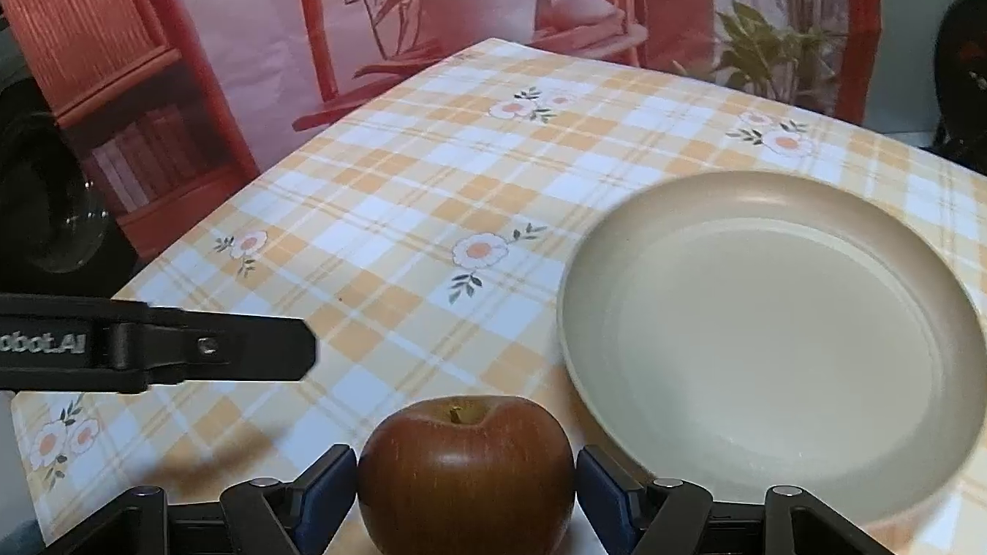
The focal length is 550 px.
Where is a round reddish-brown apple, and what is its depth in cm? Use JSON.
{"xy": [465, 482], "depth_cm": 12.0}
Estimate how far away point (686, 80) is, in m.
0.406
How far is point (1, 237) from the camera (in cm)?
73.5
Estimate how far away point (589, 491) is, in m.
0.122
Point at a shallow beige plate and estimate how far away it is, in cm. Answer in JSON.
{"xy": [757, 330], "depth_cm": 21.4}
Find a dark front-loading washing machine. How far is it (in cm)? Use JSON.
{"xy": [63, 238], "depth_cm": 90.1}
